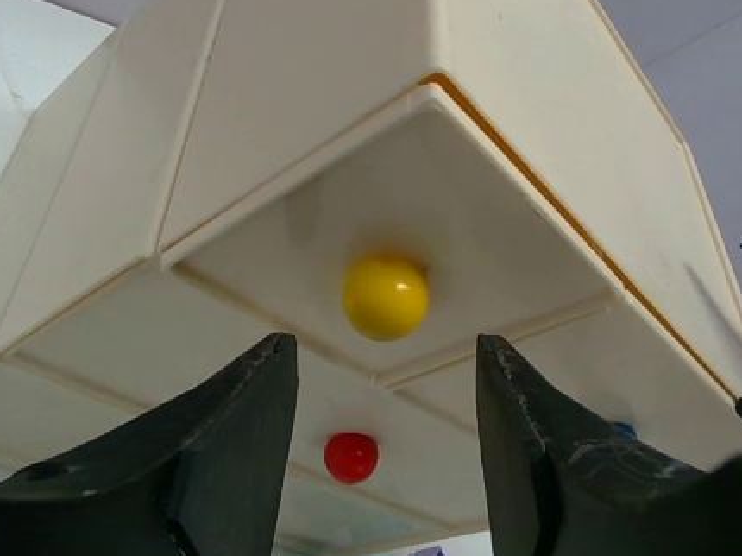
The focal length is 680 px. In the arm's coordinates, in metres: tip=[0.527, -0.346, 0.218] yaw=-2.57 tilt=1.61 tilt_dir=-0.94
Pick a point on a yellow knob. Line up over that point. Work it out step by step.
Yellow knob: at (385, 296)
Where the gripper would land: (383, 348)
Error right in the image ≈ -0.008 m
Error up in the image ≈ 0.006 m
Image right, in the arm's axes = (cos(yaw), sin(yaw)) = (cos(-2.57), sin(-2.57)) = (-0.841, -0.541)
Image up, in the arm's axes = (-sin(yaw), cos(yaw)) = (0.541, -0.841)
Move = error right * image right + error up * image up = -0.008 * (-0.841, -0.541) + 0.006 * (0.541, -0.841) = (0.010, -0.001) m
New position = tip + move = (0.527, -0.346) + (0.010, -0.001) = (0.537, -0.347) m
Distance to move = sqrt(0.010^2 + (-0.001)^2) = 0.010 m
Lined up before moving (within 0.02 m)? 0.010 < 0.02, so yes
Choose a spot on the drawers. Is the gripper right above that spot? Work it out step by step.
Drawers: at (387, 223)
Where the gripper would land: (383, 348)
Error right in the image ≈ -0.021 m
Error up in the image ≈ 0.012 m
Image right, in the arm's axes = (cos(yaw), sin(yaw)) = (cos(-2.57), sin(-2.57)) = (-0.841, -0.541)
Image up, in the arm's axes = (-sin(yaw), cos(yaw)) = (0.541, -0.841)
Move = error right * image right + error up * image up = -0.021 * (-0.841, -0.541) + 0.012 * (0.541, -0.841) = (0.024, 0.001) m
New position = tip + move = (0.527, -0.346) + (0.024, 0.001) = (0.551, -0.345) m
Distance to move = sqrt(0.024^2 + 0.001^2) = 0.024 m
Lined up (within 0.02 m)? 0.024 >= 0.02, so no
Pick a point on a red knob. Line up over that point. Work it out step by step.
Red knob: at (351, 454)
Where the gripper would land: (383, 348)
Error right in the image ≈ 0.064 m, ignoring height (the point only appears left of the landing spot because of the viewpoint)
Error up in the image ≈ 0.024 m, ignoring height (the point only appears below the landing spot because of the viewpoint)
Image right, in the arm's axes = (cos(yaw), sin(yaw)) = (cos(-2.57), sin(-2.57)) = (-0.841, -0.541)
Image up, in the arm's axes = (-sin(yaw), cos(yaw)) = (0.541, -0.841)
Move = error right * image right + error up * image up = 0.064 * (-0.841, -0.541) + 0.024 * (0.541, -0.841) = (-0.041, -0.055) m
New position = tip + move = (0.527, -0.346) + (-0.041, -0.055) = (0.486, -0.401) m
Distance to move = sqrt((-0.041)^2 + (-0.055)^2) = 0.069 m
Lined up before moving (within 0.02 m)? 0.069 >= 0.02, so no
